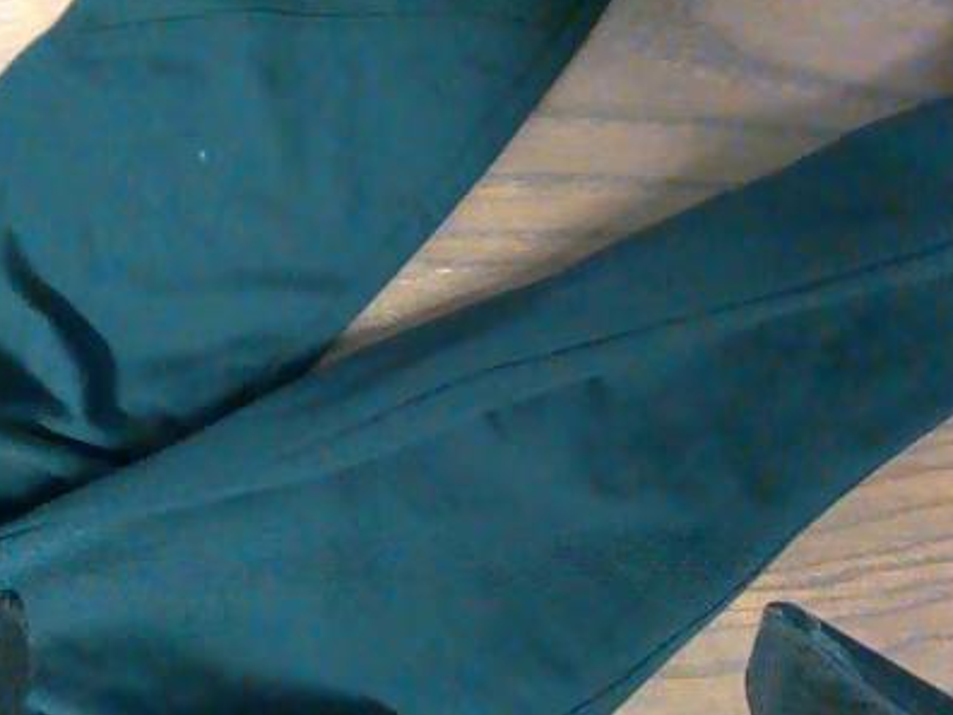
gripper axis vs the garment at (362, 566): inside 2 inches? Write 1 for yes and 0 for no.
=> 0
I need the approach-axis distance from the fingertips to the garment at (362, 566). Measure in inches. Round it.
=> 5 inches
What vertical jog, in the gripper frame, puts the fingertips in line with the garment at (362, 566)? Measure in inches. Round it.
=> down by 4 inches
